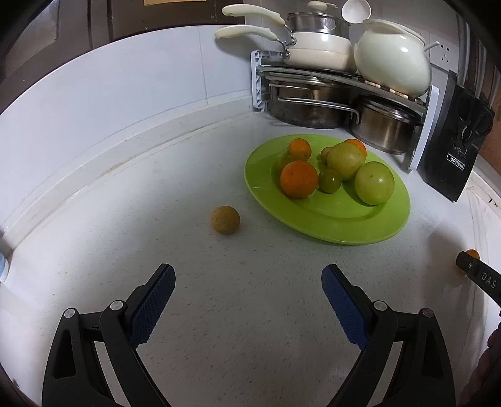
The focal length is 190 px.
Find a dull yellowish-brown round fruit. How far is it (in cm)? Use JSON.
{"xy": [225, 218], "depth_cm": 17.4}
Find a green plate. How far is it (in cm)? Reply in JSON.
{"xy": [338, 218], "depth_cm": 18.5}
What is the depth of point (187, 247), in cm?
17.7
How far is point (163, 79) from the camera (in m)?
0.29
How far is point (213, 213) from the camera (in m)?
0.18
